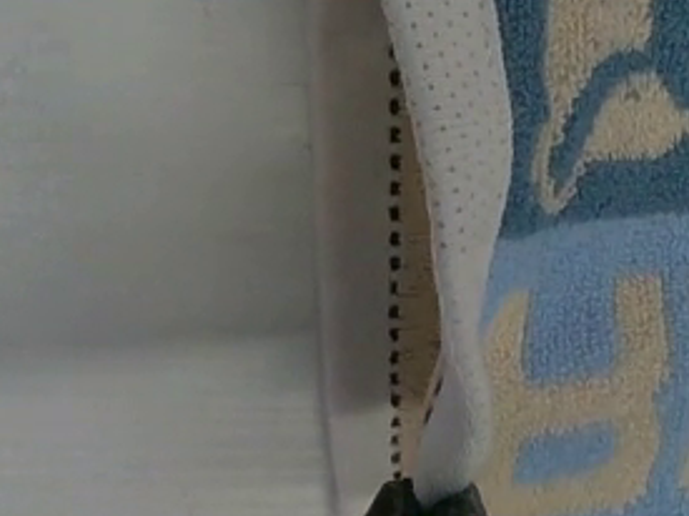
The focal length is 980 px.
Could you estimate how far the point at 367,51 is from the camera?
0.161 m

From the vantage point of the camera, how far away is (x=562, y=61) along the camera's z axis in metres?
0.144

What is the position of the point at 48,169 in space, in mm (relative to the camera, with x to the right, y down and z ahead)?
(-45, -13, 160)

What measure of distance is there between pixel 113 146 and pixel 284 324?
0.139 ft

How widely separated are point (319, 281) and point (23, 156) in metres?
0.051

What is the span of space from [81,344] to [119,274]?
1.5cm

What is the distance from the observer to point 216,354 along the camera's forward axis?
0.178 m

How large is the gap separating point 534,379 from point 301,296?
0.144 ft

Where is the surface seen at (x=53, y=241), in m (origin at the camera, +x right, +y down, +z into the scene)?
(-0.046, -0.002, 0.165)

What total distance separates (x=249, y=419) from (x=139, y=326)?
28 millimetres

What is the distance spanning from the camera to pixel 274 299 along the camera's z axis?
0.578ft

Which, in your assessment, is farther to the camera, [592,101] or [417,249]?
[417,249]

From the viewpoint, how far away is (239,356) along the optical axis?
180 mm

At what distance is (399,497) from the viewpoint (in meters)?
0.131

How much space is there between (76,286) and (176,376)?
0.94 inches

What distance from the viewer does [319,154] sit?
0.166 m

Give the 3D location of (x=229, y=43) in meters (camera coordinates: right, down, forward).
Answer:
(-0.017, -0.033, 0.157)

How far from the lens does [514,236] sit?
155 millimetres

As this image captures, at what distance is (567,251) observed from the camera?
0.159 meters

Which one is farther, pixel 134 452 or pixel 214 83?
pixel 134 452

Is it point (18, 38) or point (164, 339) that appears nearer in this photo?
point (18, 38)
